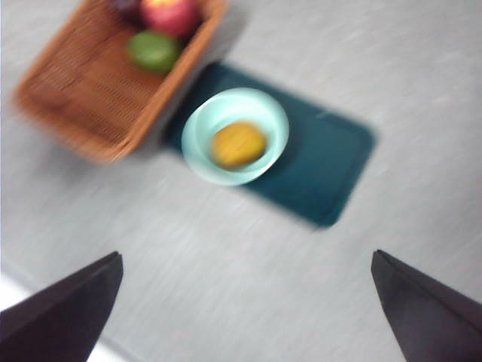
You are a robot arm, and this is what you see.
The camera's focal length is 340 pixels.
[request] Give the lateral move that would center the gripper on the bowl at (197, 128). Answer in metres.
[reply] 0.063 metres to the left
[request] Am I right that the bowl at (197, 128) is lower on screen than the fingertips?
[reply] no
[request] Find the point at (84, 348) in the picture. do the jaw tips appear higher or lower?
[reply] higher
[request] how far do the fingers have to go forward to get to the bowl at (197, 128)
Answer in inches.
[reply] 12.8 inches
